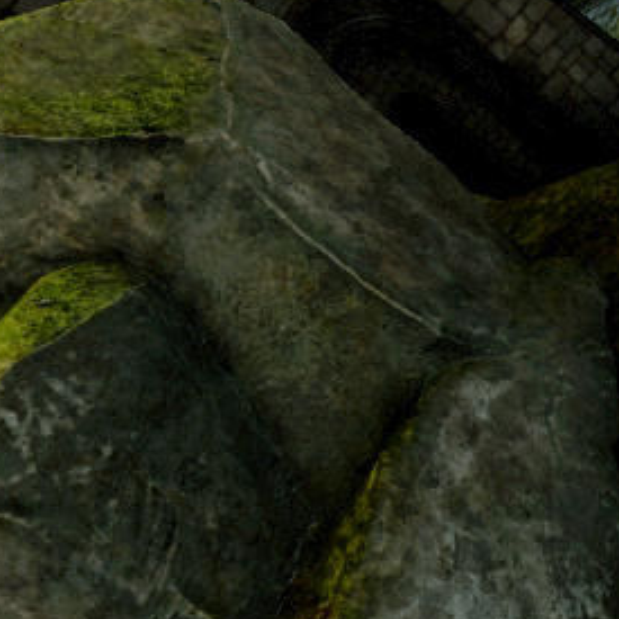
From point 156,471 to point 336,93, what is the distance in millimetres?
2291

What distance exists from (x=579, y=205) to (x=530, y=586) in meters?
2.65

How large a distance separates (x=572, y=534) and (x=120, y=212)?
2415 millimetres

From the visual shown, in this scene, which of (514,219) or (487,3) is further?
(487,3)

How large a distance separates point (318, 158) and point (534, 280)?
1376 millimetres

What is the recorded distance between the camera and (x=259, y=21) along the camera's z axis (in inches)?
158

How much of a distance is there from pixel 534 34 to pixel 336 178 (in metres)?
8.29

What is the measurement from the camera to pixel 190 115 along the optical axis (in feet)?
11.1

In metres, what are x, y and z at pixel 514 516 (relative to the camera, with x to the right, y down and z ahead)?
(0.88, 0.87, 2.98)

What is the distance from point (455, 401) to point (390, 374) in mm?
323

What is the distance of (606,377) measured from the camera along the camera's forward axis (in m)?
3.61

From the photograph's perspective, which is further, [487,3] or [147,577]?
[487,3]

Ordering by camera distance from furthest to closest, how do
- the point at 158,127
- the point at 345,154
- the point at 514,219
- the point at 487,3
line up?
the point at 487,3
the point at 514,219
the point at 345,154
the point at 158,127

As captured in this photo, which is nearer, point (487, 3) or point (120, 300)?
point (120, 300)

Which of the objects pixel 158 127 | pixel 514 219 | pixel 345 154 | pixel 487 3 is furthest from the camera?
pixel 487 3

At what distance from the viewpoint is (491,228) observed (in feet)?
14.6

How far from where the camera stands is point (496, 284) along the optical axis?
380 cm

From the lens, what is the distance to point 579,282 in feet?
12.8

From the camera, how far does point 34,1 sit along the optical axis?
7308mm

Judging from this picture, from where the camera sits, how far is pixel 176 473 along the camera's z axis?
119 inches

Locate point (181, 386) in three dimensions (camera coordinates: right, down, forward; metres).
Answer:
(-0.48, 0.30, 3.14)

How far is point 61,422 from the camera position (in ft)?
9.29

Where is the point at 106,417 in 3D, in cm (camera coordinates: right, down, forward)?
(-70, 39, 291)
